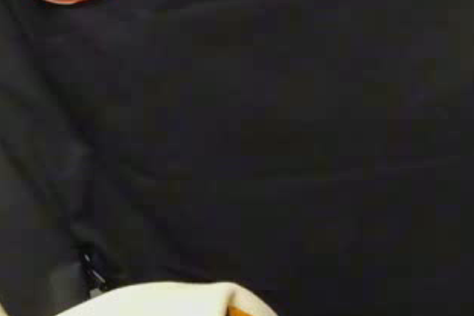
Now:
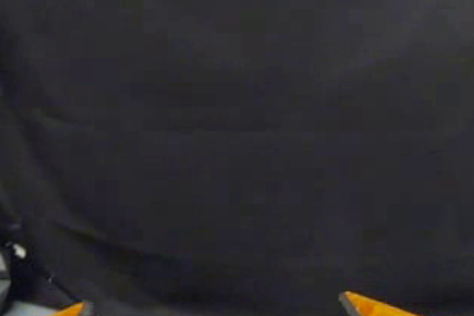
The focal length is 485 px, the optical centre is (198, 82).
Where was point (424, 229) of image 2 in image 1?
out of view
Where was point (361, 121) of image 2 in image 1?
[453, 146]
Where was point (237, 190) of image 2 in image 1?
[338, 225]
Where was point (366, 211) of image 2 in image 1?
[468, 231]
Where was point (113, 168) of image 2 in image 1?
[214, 217]
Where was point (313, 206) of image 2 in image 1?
[415, 233]
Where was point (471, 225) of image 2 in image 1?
out of view
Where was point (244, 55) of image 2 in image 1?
[324, 98]
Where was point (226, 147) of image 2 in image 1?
[321, 187]
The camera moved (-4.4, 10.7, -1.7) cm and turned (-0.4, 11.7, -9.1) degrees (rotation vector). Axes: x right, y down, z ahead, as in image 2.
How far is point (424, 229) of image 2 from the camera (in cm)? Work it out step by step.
Match in image 1: out of view, so can't triangulate
Depth by eye: about 98.6 cm
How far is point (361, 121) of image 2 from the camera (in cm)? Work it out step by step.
Match in image 1: (453, 146)
Lens distortion: too large to triangulate
Depth by eye: about 92.7 cm
